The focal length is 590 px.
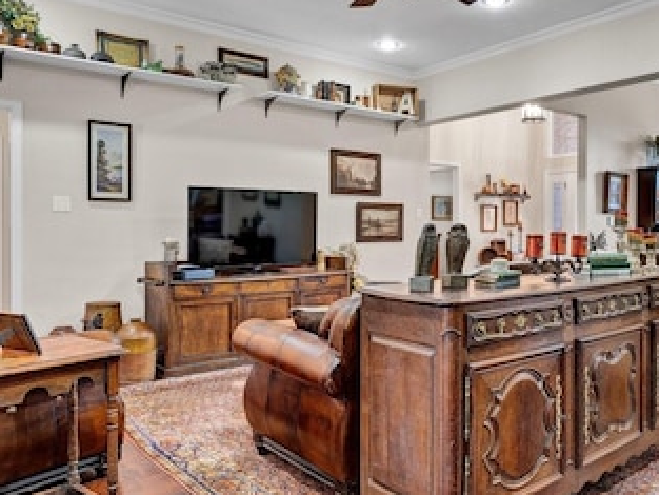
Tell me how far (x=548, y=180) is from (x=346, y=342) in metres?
7.93

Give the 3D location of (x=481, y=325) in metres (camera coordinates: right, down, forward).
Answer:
(0.52, 0.26, 1.95)

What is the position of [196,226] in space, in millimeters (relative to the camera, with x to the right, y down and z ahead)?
(-1107, -191, 5494)

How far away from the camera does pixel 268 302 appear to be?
5311 mm

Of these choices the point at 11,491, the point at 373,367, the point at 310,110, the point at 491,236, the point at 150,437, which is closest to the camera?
the point at 373,367

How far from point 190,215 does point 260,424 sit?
2.80 m

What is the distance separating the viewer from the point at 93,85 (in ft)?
17.0

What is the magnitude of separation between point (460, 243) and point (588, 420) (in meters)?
0.93

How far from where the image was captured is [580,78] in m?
4.87

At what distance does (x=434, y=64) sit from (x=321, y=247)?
2.39 metres

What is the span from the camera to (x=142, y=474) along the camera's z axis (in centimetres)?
305

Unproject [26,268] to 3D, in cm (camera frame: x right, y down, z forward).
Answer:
(-221, 15, 496)

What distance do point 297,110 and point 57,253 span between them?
2502mm

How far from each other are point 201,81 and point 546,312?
4124mm

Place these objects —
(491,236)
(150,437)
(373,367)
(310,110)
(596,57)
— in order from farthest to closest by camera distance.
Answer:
(491,236), (310,110), (596,57), (150,437), (373,367)

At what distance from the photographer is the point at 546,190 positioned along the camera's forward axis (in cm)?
939

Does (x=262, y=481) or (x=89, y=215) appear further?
(x=89, y=215)

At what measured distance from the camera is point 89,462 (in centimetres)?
293

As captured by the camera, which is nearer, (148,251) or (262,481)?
(262,481)

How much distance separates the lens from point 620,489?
8.24 ft

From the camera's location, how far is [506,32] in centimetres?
529

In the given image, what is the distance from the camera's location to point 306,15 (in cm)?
526

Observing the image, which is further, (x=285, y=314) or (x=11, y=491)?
(x=285, y=314)
